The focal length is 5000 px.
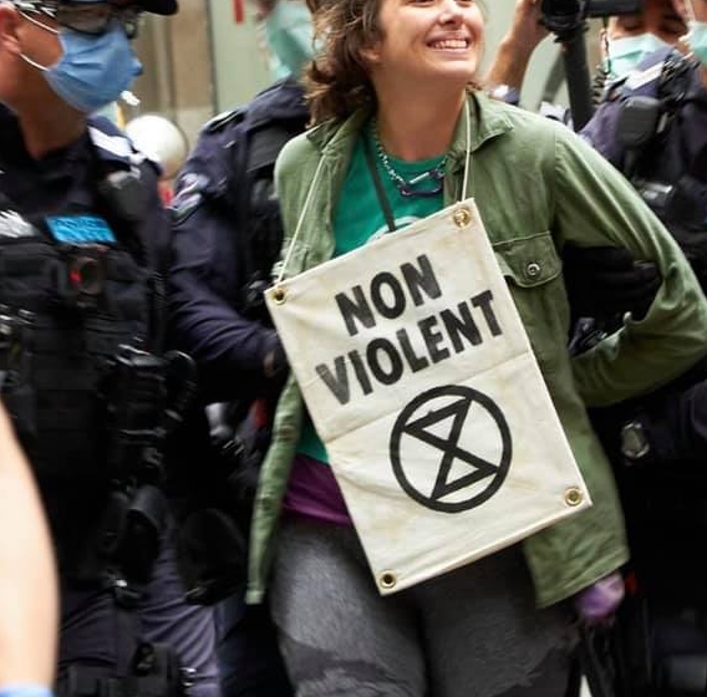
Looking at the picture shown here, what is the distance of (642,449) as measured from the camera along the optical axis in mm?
8670

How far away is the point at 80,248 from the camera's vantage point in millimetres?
8493

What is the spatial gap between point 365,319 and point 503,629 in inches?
22.4

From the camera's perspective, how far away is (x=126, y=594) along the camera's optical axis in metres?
8.56

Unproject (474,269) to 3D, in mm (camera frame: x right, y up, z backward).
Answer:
(200, 130, -8248)

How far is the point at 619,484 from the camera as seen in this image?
8.92 metres

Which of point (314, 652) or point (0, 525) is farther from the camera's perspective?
point (314, 652)

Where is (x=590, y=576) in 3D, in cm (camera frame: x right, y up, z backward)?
(39, -38, -826)

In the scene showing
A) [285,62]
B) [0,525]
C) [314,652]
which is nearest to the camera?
[0,525]

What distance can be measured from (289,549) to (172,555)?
67.5 inches

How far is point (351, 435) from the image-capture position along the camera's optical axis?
8.32 m

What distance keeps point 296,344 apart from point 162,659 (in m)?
0.61

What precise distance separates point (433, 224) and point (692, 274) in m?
0.53

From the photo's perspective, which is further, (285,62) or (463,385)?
(285,62)

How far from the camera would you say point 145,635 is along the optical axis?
10644mm

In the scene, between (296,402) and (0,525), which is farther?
(296,402)

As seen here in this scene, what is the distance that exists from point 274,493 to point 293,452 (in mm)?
92

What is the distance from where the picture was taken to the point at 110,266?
854cm

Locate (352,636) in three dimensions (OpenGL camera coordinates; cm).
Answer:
(0, -47, -820)

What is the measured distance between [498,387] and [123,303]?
0.70 metres

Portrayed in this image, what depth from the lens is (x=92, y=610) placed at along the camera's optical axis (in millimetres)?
8476

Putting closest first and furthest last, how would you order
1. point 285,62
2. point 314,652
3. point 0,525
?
point 0,525, point 314,652, point 285,62

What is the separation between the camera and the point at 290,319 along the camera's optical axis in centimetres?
841
